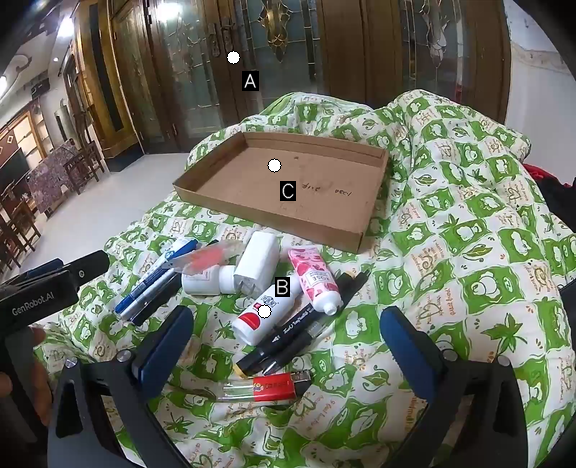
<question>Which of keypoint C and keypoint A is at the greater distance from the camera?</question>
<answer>keypoint A</answer>
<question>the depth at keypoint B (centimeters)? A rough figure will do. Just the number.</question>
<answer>18</answer>
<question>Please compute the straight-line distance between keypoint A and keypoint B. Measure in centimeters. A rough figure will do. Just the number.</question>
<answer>156</answer>
